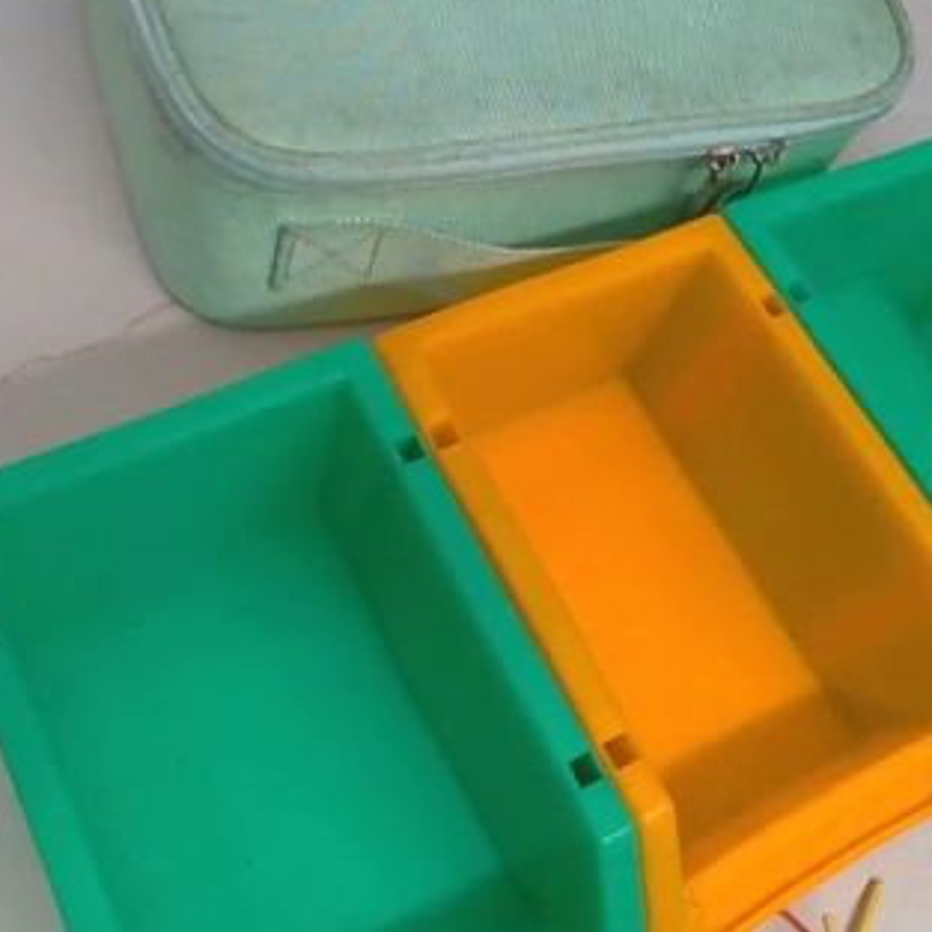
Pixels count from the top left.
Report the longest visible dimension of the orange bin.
18.0cm
